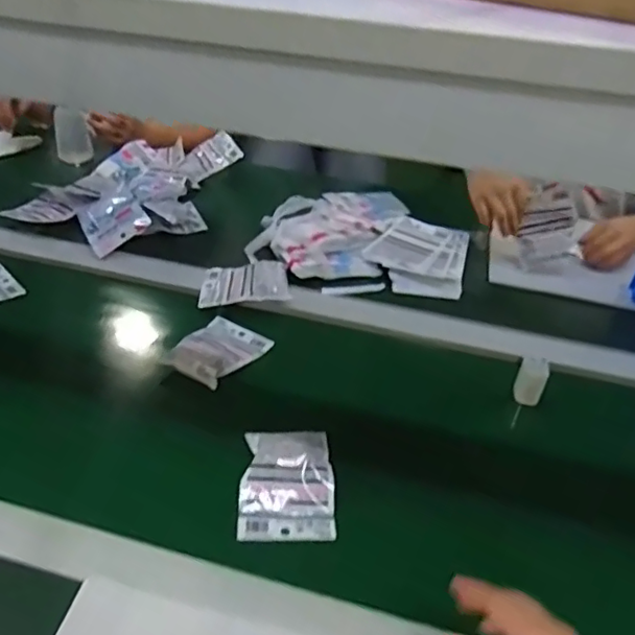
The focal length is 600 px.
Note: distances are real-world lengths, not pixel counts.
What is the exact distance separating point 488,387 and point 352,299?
0.236 m

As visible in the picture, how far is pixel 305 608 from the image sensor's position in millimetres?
513

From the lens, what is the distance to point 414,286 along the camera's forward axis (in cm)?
92.2

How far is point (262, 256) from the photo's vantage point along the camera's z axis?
95.5 centimetres

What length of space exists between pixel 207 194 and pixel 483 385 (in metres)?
0.860

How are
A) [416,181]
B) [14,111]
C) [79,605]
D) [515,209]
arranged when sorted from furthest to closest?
[416,181], [14,111], [515,209], [79,605]

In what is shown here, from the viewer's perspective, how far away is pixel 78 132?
116.7 centimetres

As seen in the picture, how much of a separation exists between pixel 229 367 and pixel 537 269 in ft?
1.691

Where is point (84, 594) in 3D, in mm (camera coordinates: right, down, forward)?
(-200, 237, 497)

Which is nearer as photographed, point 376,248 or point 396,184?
point 376,248

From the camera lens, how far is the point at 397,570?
587 millimetres

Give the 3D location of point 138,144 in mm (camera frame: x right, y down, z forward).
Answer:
(-342, -328, 1158)

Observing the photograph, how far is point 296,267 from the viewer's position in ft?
3.000

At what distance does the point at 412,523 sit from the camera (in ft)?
1.969

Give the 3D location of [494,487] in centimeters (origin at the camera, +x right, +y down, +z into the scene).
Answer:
(23.1, 22.2, 78.7)

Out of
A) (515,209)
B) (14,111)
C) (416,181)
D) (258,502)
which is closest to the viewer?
(258,502)

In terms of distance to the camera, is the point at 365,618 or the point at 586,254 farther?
the point at 586,254

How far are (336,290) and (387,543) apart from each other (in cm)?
40.8

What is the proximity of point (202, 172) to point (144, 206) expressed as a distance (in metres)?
0.190

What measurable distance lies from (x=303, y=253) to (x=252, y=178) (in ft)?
1.900

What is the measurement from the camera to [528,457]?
78.5 cm

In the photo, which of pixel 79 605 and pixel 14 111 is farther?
pixel 14 111

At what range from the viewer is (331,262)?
92.5 centimetres
